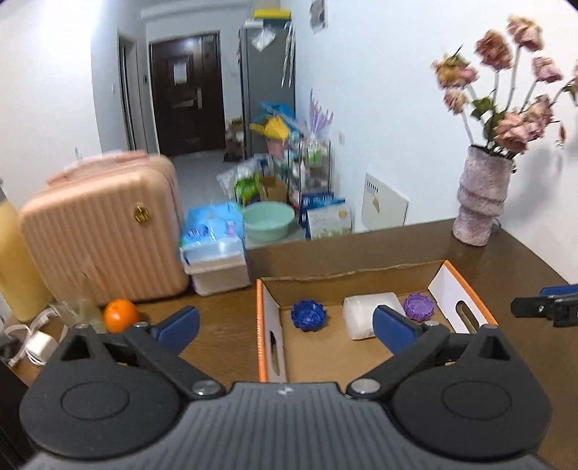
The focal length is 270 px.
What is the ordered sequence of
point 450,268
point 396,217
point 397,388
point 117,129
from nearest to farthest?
point 397,388, point 450,268, point 396,217, point 117,129

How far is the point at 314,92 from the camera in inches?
84.64

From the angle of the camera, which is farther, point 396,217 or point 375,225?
point 375,225

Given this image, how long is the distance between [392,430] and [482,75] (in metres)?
1.009

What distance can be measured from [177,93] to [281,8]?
7.199ft

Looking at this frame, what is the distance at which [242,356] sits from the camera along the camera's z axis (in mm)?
362

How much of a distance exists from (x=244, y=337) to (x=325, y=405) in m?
0.369

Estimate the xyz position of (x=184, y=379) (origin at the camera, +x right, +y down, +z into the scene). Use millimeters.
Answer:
(-28, 38, 61)

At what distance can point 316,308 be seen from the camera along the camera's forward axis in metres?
0.414

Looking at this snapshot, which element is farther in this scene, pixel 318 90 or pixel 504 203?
pixel 318 90

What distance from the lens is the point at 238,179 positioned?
2.523 meters

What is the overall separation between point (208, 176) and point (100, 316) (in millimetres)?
3286

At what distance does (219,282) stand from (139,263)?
0.469 feet

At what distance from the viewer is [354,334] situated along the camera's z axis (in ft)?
1.221

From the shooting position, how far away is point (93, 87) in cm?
172.5

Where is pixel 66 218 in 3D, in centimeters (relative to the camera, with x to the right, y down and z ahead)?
(-34.3, -2.7, 31.8)

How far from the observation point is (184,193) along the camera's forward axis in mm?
2989

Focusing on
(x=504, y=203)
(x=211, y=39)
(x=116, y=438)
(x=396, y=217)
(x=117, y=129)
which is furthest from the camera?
(x=211, y=39)

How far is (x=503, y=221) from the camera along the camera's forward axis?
0.663 meters

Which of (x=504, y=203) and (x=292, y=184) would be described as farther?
(x=292, y=184)

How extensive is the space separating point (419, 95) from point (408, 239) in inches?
29.90

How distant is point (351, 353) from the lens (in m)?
0.361

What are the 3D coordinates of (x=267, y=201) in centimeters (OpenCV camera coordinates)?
(-18.8, -29.2, 235.7)
